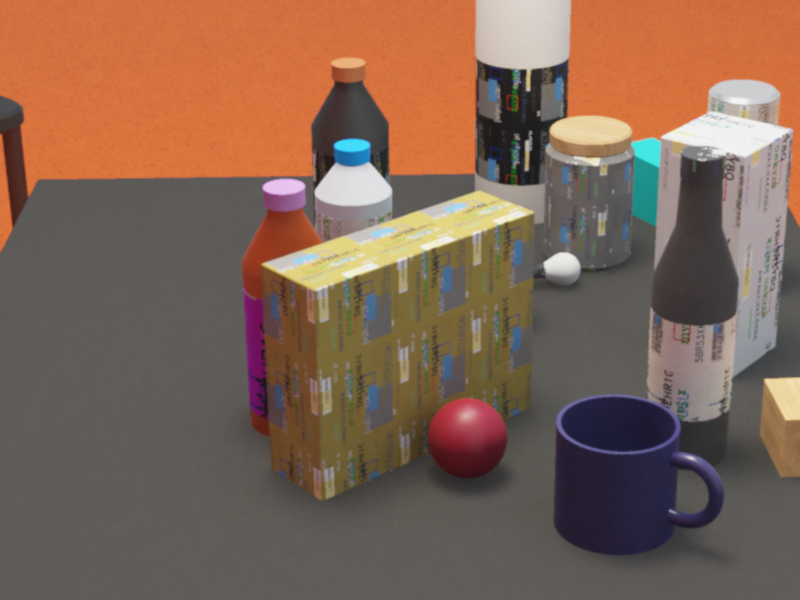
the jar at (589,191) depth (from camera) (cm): 156
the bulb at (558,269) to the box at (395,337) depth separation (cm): 31
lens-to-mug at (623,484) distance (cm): 116
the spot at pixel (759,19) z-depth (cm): 455
